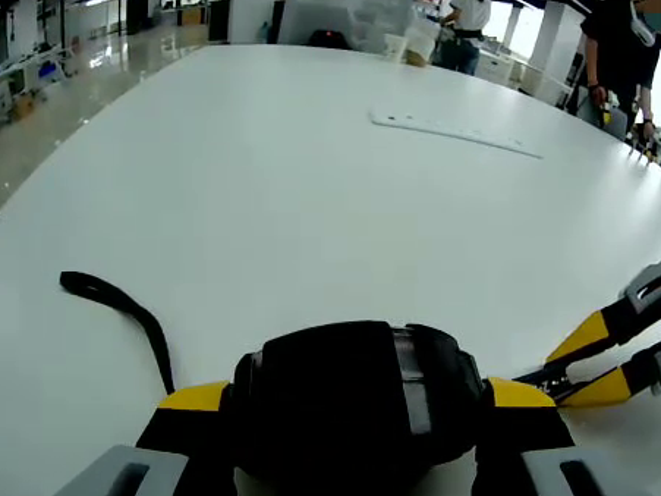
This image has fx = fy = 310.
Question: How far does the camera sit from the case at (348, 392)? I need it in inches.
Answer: Close to 2.8 in.

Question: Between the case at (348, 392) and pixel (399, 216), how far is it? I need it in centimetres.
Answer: That's roughly 20.2 cm.

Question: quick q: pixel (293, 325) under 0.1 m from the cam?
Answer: No

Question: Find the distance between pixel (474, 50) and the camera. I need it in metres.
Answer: Roughly 2.203 m.

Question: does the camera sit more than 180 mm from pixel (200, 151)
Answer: Yes

